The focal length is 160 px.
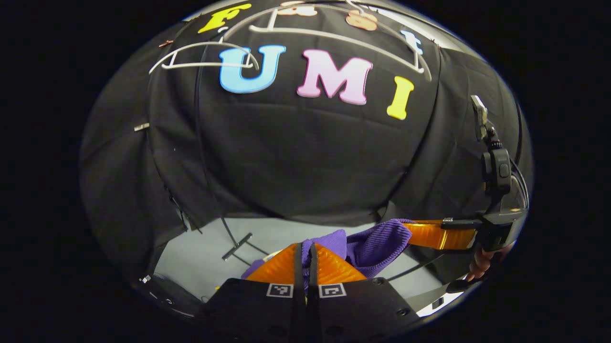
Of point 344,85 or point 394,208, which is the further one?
point 394,208

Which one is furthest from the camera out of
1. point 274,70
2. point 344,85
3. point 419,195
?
point 419,195

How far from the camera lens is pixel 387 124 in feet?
2.37

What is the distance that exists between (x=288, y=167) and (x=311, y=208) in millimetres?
417

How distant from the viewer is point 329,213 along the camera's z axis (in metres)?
1.11

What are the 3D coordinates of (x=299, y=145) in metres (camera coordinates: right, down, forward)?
(-0.029, -0.165, 0.761)

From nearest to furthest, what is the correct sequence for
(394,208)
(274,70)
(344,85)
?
(274,70) → (344,85) → (394,208)

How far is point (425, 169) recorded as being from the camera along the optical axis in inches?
31.25

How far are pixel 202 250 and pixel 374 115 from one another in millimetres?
1590

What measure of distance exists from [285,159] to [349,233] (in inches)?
32.00

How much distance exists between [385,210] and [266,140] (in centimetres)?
112.9

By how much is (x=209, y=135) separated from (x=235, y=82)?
33.8cm

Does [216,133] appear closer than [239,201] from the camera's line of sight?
Yes

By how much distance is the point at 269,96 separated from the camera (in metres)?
0.60

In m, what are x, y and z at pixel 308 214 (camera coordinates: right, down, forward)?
(0.024, 0.337, 1.092)

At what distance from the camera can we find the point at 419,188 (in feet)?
2.74

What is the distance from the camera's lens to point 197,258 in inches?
31.18

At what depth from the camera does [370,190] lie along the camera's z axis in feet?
3.31

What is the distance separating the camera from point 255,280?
2.72 inches

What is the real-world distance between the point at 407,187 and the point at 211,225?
1610 millimetres

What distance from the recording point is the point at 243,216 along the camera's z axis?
1102 millimetres

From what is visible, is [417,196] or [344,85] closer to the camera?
[344,85]

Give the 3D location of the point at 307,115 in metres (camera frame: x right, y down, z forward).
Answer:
(0.011, -0.316, 0.669)
